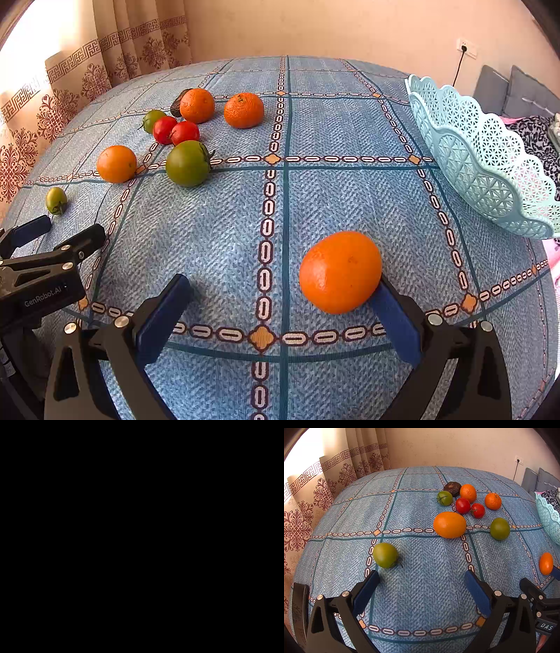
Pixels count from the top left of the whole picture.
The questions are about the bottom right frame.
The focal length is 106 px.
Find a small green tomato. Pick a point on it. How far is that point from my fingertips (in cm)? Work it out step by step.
Where the fingertips would meet: pixel (420, 569), depth ≈ 13.1 cm
Small green tomato: pixel (385, 555), depth ≈ 10.4 cm
Ahead = object depth - fingertip depth = 10.4 - 13.1 = -2.7 cm
Right of the fingertips ≈ -3.6 cm
Down from the fingertips ≈ -2.1 cm
Total distance = sqrt(ahead^2 + right^2 + down^2) = sqrt((-2.7)^2 + (-3.6)^2 + (-2.1)^2) = 5.0 cm
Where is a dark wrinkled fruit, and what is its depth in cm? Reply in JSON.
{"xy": [452, 488], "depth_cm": 19.5}
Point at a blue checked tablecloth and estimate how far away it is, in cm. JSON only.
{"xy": [422, 601], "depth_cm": 9.7}
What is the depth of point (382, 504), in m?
0.20
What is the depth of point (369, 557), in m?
0.13
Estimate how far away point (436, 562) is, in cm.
12.2
